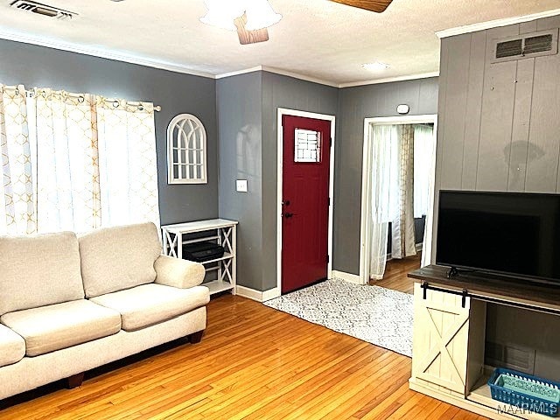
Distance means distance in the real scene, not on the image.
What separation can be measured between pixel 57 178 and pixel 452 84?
3174 mm

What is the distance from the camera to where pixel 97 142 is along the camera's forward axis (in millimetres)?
3848

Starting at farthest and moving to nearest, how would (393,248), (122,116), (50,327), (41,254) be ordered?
(393,248), (122,116), (41,254), (50,327)

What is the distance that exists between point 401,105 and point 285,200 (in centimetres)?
165

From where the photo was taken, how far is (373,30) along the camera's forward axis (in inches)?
121

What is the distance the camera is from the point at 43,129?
3.50 m

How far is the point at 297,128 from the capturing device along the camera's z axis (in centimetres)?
486

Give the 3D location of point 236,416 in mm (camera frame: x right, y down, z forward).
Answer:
(-258, 1232, 2602)

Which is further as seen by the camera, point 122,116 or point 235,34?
point 122,116

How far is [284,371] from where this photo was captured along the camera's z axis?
318 centimetres

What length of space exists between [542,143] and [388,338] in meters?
1.96

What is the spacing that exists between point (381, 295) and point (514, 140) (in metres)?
2.56

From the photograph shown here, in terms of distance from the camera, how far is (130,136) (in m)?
4.07

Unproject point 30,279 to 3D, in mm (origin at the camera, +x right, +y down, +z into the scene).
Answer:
(-1783, 496, 3119)

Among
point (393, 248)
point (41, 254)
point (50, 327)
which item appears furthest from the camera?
point (393, 248)

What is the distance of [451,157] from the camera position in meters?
3.11

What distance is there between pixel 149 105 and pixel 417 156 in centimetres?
427

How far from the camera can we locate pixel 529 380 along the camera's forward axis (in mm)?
2715

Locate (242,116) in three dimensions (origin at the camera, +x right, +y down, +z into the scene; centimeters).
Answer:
(-40, -99, 464)

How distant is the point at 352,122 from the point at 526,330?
312cm

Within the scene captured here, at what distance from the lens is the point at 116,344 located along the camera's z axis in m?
3.04

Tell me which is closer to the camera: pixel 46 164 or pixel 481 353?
pixel 481 353

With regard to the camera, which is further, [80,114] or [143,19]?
[80,114]
